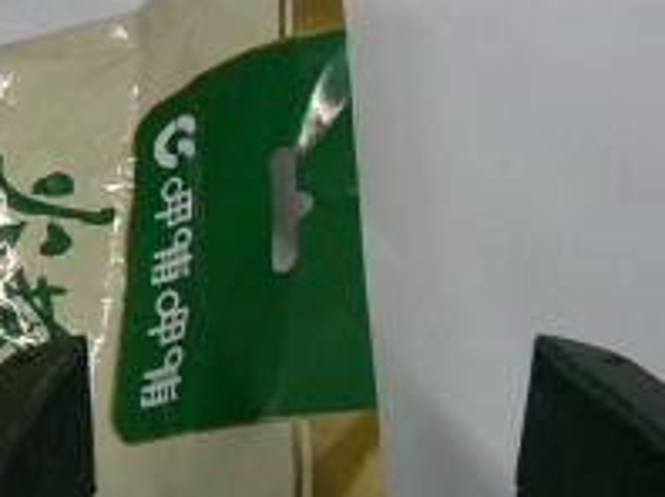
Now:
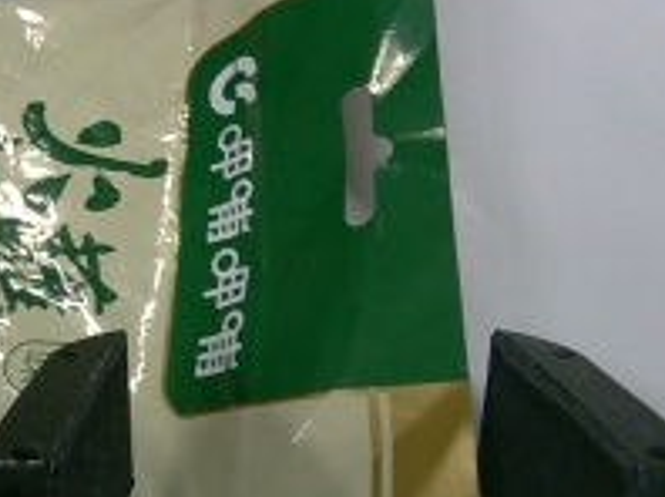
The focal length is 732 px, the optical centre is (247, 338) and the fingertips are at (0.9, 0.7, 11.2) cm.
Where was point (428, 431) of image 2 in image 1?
[343, 454]
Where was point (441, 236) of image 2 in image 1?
[354, 281]
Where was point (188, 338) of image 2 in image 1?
[134, 372]
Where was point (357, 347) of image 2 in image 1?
[282, 380]
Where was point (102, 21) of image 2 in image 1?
[55, 80]
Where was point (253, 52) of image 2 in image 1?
[193, 111]
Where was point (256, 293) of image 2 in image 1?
[195, 331]
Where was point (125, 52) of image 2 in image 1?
[77, 108]
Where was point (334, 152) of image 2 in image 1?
[262, 204]
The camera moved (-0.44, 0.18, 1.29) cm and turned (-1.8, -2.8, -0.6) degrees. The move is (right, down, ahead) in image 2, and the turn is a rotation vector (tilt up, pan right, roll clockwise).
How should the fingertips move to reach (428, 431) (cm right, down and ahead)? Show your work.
In image 1: (343, 454)
Lens distortion: small
Without the rotation = (343, 454) rotated by (1.8, 2.8, 0.6) degrees = (378, 433)
Shift in x = 378 - 428 = -50 px
Pixels from centre = 378 - 247 = 131 px
Depth = (focal length × move right - pixels from centre × move ahead) / shift = (732 × (-0.44) - 131 × 1.29) / (-50) = (-322.08 - 168.99) / (-50) = -491.07 / (-50) = 9.8 cm
Right of the camera = (x - centre x) × depth / focal length = (428 - 247) × 9.8 / 732 = 2.4 cm
Down from the camera = (y - centre y) × depth / focal length = (431 - 338) × 9.8 / 732 = 1.2 cm
From the fingertips = (right, down, depth) - fingertips = (2.4, 1.2, 9.8) - (0.9, 0.7, 11.2) = (1.5, 0.5, -1.4) cm
Would the fingertips close on that exact spot? yes
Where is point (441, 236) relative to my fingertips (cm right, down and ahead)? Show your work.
In image 1: (354, 281)
Lens distortion: small
Without the rotation = (354, 281) rotated by (1.8, 2.8, 0.6) degrees = (392, 259)
Shift in x = 392 - 441 = -49 px
Pixels from centre = 392 - 247 = 145 px
Depth = (focal length × move right - pixels from centre × move ahead) / shift = (732 × (-0.44) - 145 × 1.29) / (-49) = (-322.08 - 187.05) / (-49) = -509.13 / (-49) = 10.4 cm
Right of the camera = (x - centre x) × depth / focal length = (441 - 247) × 10.4 / 732 = 2.8 cm
Down from the camera = (y - centre y) × depth / focal length = (236 - 338) × 10.4 / 732 = -1.4 cm
From the fingertips = (right, down, depth) - fingertips = (2.8, -1.4, 10.4) - (0.9, 0.7, 11.2) = (1.9, -2.1, -0.8) cm
Would the fingertips close on that exact spot? no
